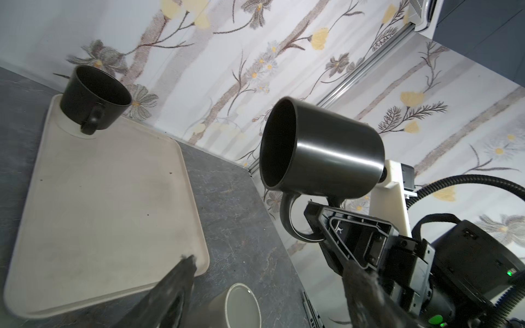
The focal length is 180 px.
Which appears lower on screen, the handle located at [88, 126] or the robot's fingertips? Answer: the robot's fingertips
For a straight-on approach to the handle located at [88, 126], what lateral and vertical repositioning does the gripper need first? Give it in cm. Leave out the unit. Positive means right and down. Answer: (-29.5, -0.1)
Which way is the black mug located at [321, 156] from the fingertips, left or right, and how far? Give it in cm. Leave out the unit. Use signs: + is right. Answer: +4.5
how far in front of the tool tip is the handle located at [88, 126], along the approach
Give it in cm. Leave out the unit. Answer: 23.7
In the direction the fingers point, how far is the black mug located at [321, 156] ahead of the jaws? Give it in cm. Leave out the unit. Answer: 7.3
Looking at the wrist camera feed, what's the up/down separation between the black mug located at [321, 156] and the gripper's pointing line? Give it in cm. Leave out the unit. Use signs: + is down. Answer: -2.5
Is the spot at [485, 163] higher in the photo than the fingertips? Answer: yes
